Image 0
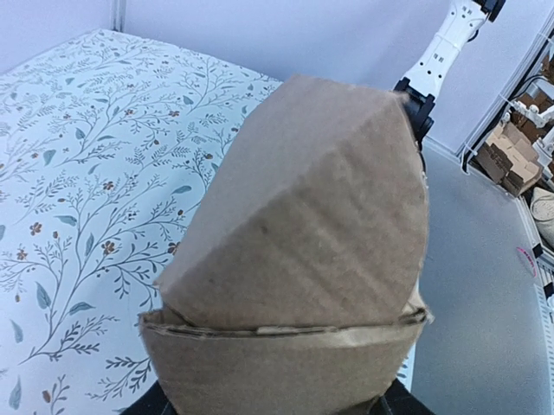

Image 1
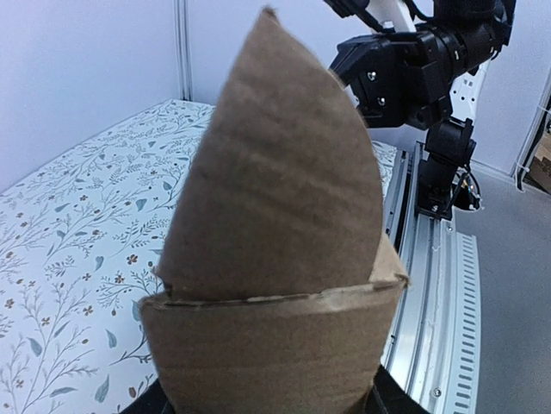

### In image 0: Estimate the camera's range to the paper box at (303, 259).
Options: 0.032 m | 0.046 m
0.046 m

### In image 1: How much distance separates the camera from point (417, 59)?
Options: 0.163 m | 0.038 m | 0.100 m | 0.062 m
0.163 m

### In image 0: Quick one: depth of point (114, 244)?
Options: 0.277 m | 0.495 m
0.277 m

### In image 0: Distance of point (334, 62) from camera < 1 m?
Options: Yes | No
Yes

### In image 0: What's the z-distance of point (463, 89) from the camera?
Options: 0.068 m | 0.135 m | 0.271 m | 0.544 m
0.544 m

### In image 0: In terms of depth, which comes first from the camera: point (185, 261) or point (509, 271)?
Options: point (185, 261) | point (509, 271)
point (185, 261)

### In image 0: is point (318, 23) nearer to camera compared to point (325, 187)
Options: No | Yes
No

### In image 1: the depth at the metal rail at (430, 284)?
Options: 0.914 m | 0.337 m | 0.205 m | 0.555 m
0.337 m

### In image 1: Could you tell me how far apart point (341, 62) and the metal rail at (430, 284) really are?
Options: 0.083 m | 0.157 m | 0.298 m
0.298 m

